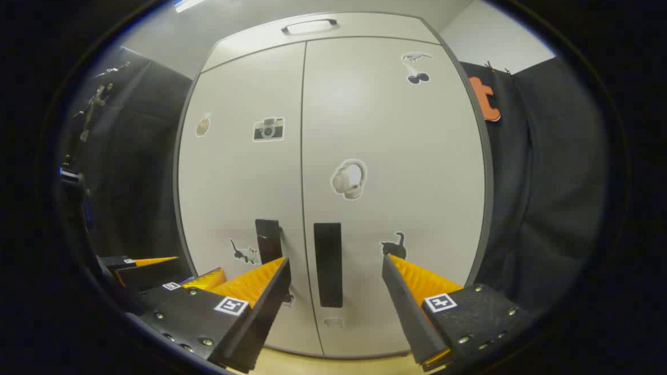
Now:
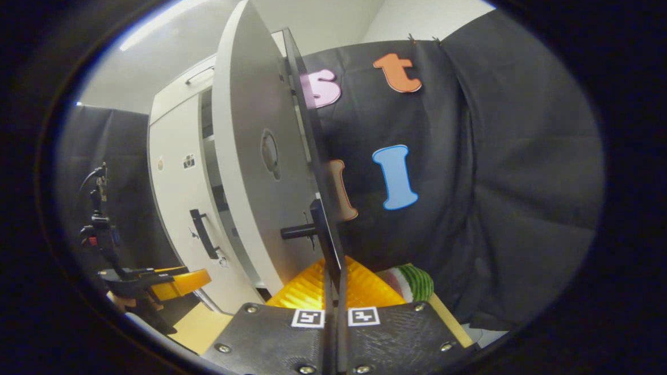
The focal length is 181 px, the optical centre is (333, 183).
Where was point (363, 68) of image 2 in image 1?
hidden
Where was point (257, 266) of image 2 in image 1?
moved
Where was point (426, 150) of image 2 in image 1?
[498, 180]
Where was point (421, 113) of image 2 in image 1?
[496, 143]
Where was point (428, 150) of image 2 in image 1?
[499, 180]
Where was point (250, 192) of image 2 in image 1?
moved
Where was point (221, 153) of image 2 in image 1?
moved
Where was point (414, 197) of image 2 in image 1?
hidden
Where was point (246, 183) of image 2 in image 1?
moved
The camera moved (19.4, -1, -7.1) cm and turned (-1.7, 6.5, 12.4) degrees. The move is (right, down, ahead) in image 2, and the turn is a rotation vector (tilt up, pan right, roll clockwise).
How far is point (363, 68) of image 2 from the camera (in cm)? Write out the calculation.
In image 1: hidden, so can't triangulate
Depth ≈ 63.5 cm
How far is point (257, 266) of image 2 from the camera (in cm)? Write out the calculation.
In image 1: it moved, so can't triangulate
Depth ≈ 9.7 cm
